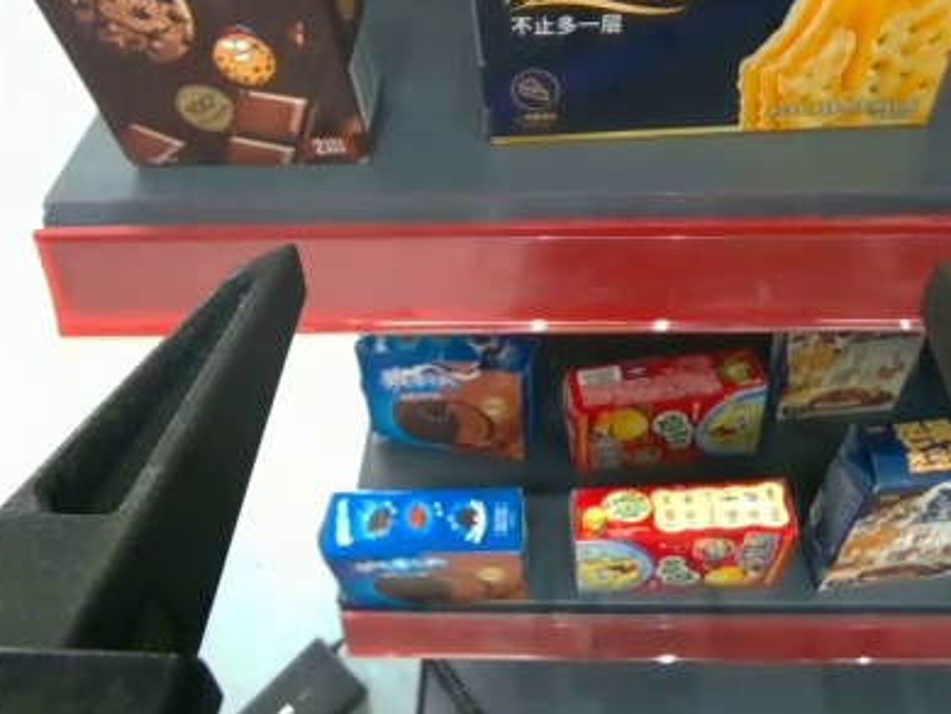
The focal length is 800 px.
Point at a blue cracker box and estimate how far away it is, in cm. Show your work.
Location: (420, 547)
Opposite edges: (323, 551), (523, 544)
Apparent size = √((523 − 323)² + (551 − 544)²) = 200 px
Real size ≈ 12.8 cm
Distance from the camera = focal length × real size ÷ apparent size = 800 × 12.8 ÷ 200 = 51.2 cm
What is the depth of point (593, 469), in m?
0.616
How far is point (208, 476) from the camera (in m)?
0.094
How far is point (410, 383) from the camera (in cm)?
59.6
